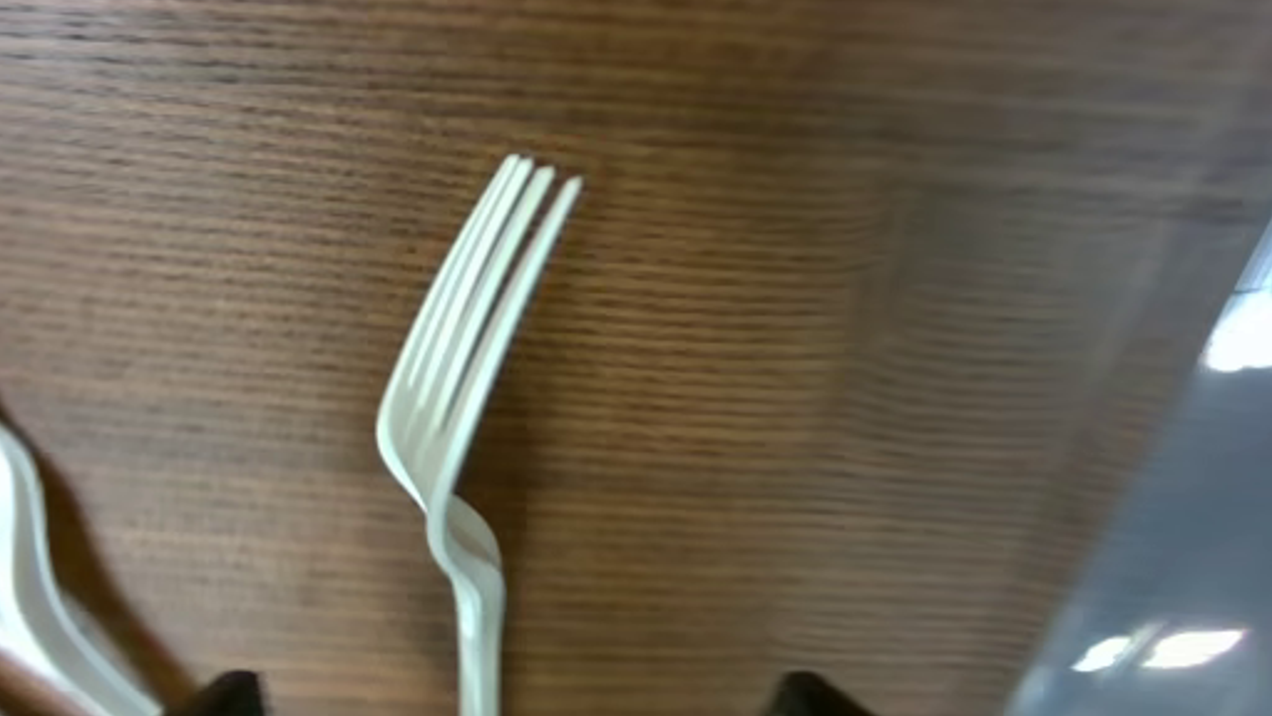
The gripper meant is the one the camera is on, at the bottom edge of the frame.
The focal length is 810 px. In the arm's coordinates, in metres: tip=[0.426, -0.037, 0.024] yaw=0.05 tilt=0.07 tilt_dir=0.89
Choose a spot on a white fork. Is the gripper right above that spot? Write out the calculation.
White fork: pixel (436, 418)
Spot straight below the gripper: (510, 551)
Error right in the picture ≈ -0.011 m
Error up in the picture ≈ 0.024 m
Picture right, in the arm's axes = (cos(yaw), sin(yaw)) = (cos(0.05), sin(0.05)) = (0.999, 0.050)
Picture up, in the arm's axes = (-sin(yaw), cos(yaw)) = (-0.050, 0.999)
Move = error right · picture right + error up · picture up = -0.011 · (0.999, 0.050) + 0.024 · (-0.050, 0.999) = (-0.012, 0.023) m
Goal = tip + move = (0.426, -0.037) + (-0.012, 0.023) = (0.414, -0.014) m
Length of the move = √((-0.012)² + 0.023²) = 0.026 m
Lined up (within 0.02 m)? 0.026 ≥ 0.02, so no
